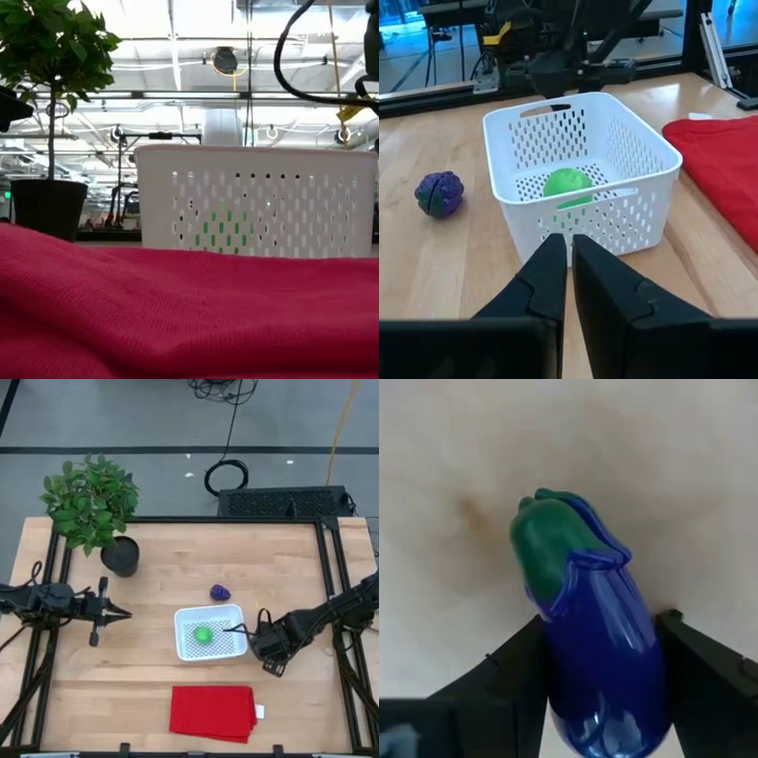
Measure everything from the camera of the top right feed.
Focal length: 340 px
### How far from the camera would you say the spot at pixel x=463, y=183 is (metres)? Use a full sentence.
The range from the camera to the spot at pixel x=463, y=183 is 0.421 meters.

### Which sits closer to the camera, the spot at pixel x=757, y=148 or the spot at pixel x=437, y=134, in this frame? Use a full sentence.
Of the spot at pixel x=757, y=148 and the spot at pixel x=437, y=134, nearest the camera position is the spot at pixel x=757, y=148.

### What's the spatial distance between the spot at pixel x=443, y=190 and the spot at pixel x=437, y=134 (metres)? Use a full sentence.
The spot at pixel x=443, y=190 and the spot at pixel x=437, y=134 are 0.239 meters apart.

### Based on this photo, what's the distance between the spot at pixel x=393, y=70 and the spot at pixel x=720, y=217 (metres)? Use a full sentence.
The real-world distance between the spot at pixel x=393, y=70 and the spot at pixel x=720, y=217 is approximately 4.096 meters.

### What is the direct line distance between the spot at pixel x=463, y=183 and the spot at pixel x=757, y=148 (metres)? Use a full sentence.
Measured in 3D, the distance from the spot at pixel x=463, y=183 to the spot at pixel x=757, y=148 is 0.347 meters.

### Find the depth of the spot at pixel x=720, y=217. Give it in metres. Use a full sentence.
The spot at pixel x=720, y=217 lies at roughly 0.332 meters from the camera.

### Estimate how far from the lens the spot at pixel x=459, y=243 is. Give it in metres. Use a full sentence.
Judging by eye, the spot at pixel x=459, y=243 is 0.330 meters from the camera.

